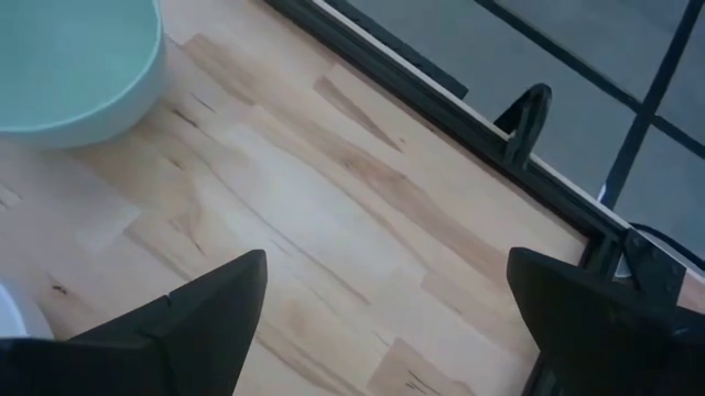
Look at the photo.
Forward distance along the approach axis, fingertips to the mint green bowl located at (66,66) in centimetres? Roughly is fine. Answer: Approximately 22 cm.
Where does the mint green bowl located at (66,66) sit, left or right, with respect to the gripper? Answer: Left.
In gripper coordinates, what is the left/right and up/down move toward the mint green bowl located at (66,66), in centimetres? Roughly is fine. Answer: Left: 25 cm, up: 6 cm.
